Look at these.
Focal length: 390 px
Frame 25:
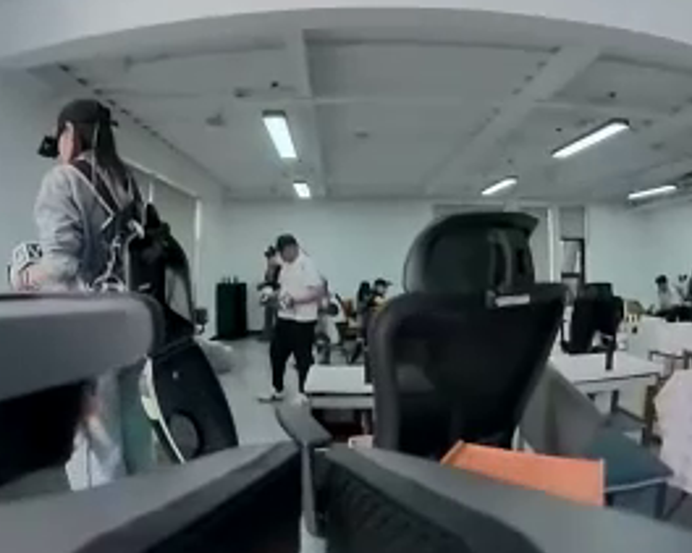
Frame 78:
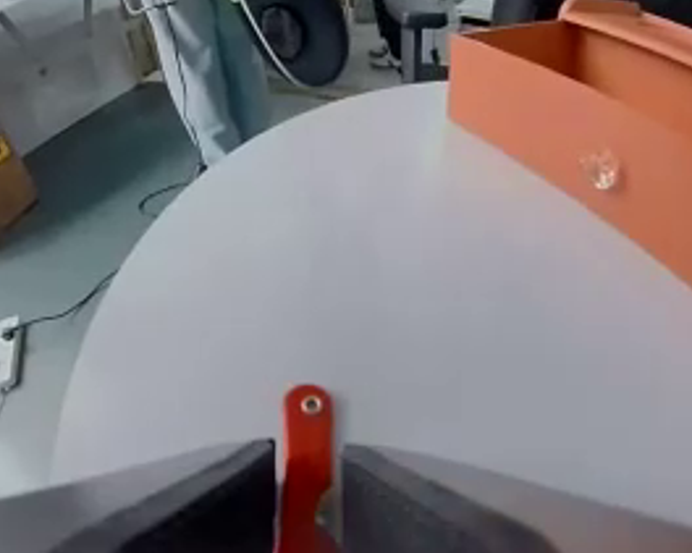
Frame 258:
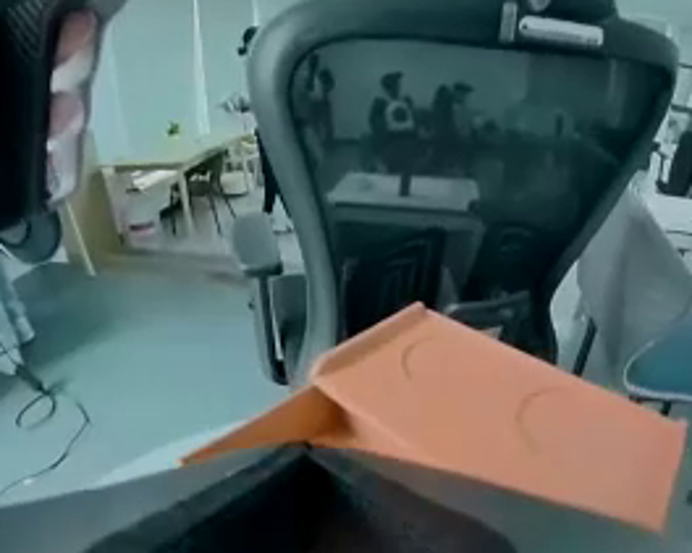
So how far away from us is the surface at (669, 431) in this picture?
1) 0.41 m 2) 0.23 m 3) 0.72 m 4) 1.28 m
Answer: 2)
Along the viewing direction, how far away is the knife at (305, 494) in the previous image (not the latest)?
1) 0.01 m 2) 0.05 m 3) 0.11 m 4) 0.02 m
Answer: 3)
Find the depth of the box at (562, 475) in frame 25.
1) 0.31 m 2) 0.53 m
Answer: 2)
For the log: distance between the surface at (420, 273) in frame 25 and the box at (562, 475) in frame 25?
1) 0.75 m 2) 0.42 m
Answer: 2)
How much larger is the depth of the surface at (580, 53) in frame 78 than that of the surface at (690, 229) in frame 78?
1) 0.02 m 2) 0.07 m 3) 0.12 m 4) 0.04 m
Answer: 3)
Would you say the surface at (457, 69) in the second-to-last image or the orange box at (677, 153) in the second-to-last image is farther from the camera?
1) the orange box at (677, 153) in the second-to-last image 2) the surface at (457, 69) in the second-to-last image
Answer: 2)
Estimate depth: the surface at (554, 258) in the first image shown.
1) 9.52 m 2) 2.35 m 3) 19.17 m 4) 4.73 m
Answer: 4)
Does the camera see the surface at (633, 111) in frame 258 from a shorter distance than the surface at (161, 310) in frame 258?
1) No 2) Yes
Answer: 2)
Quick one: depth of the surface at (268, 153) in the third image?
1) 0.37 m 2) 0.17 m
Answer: 1)
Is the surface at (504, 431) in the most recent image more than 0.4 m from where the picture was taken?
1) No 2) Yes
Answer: 1)
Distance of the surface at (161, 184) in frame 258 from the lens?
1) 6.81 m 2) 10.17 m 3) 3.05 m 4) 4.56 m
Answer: 3)
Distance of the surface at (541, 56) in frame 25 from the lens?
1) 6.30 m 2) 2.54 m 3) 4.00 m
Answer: 2)
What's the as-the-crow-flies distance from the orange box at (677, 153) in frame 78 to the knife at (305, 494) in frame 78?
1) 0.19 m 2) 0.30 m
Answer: 1)
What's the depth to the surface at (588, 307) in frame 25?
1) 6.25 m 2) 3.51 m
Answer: 2)
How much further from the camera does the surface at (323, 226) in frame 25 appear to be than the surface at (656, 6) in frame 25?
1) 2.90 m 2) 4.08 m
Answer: 1)
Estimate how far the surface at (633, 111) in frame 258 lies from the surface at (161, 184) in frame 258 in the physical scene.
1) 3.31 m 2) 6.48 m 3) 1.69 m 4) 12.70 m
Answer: 1)
